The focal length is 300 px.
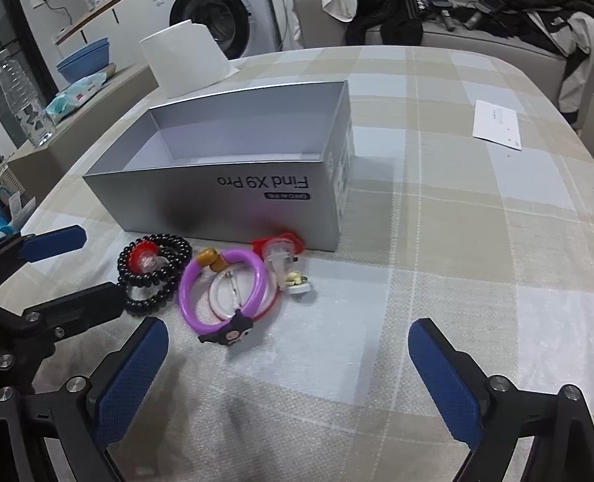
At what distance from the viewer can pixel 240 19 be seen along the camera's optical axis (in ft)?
3.405

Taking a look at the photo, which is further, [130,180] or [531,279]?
[130,180]

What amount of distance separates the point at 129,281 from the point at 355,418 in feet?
0.483

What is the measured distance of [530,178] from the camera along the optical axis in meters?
0.178

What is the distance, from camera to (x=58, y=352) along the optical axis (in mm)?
155

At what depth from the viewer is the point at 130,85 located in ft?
1.597

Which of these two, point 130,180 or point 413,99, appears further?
point 413,99

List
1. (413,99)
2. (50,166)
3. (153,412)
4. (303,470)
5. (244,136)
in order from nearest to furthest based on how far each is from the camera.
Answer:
(303,470) → (153,412) → (244,136) → (413,99) → (50,166)

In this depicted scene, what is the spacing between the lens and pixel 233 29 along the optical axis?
3.766 feet

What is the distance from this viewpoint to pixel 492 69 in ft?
1.047

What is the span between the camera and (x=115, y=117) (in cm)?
47.1

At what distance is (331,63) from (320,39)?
0.751 meters

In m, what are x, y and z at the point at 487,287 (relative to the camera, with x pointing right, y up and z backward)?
(0.104, -0.026, -0.137)

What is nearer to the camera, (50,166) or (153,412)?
(153,412)

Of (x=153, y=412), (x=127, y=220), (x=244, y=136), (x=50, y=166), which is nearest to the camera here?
(x=153, y=412)

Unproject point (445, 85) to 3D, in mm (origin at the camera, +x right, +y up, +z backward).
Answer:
(183, 188, -292)

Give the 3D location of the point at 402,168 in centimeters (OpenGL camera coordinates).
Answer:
(8.0, 5.4, -20.8)

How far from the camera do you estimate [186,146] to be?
0.259 meters

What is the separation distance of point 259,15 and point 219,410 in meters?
1.466

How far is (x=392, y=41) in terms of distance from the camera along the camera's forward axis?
851 mm

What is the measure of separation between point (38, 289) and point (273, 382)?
0.249 m

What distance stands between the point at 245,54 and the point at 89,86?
0.954 meters

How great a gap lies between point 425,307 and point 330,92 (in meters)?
0.151
